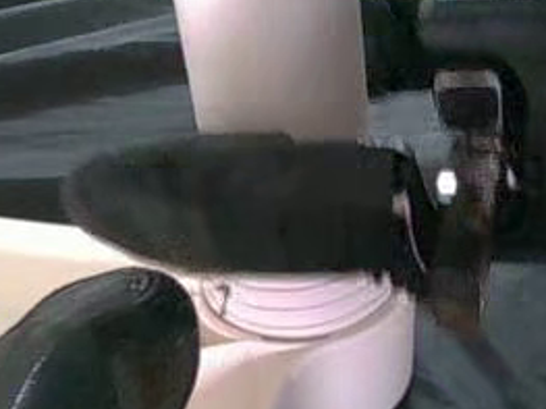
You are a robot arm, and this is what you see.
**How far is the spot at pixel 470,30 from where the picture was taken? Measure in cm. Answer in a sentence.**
The z-distance from the camera to the spot at pixel 470,30 is 15 centimetres.

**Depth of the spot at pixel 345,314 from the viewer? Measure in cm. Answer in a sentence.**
Looking through the camera, the spot at pixel 345,314 is about 20 centimetres away.

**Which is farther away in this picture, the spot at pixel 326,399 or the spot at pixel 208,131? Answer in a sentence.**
Of the spot at pixel 326,399 and the spot at pixel 208,131, the more distant from the viewpoint is the spot at pixel 326,399.

